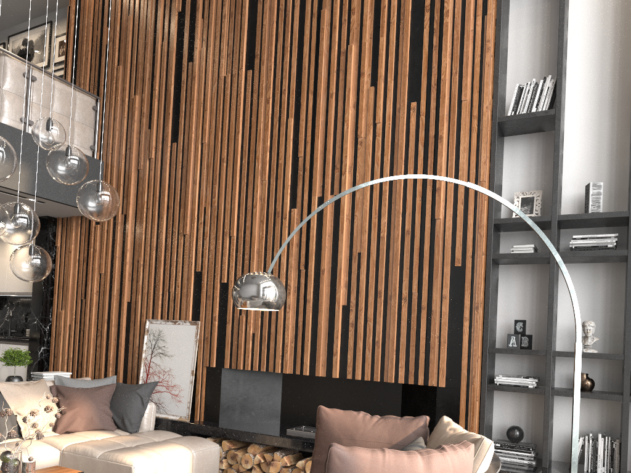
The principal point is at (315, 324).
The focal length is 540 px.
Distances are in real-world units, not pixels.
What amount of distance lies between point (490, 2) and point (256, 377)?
12.5 feet

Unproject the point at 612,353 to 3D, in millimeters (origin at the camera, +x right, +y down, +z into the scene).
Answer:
(2195, 218, 3981)

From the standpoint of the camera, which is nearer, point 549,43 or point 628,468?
point 628,468

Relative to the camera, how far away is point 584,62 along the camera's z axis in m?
4.33

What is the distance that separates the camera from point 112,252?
20.0 feet

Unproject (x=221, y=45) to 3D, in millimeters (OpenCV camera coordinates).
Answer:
(-950, -2821, 5451)

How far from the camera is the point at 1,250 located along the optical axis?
7188 millimetres

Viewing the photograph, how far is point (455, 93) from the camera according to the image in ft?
14.1

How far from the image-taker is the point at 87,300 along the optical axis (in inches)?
245

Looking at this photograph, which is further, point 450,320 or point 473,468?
point 450,320

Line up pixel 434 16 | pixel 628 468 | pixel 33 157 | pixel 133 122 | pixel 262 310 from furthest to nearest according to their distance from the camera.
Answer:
pixel 133 122 → pixel 33 157 → pixel 434 16 → pixel 628 468 → pixel 262 310

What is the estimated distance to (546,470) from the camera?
3920 millimetres

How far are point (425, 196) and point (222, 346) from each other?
238 centimetres

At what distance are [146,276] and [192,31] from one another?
103 inches

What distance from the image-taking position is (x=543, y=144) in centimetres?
444

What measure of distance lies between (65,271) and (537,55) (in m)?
5.46

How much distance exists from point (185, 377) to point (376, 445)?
8.71 feet

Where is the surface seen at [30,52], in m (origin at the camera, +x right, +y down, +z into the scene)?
(-4.10, -3.91, 7.75)

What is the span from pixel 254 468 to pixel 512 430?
2.23 meters

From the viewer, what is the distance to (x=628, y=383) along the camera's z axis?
3.79m

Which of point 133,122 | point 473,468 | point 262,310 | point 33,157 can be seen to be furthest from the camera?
point 133,122

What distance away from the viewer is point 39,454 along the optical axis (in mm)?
4194

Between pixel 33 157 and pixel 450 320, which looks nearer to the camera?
pixel 450 320
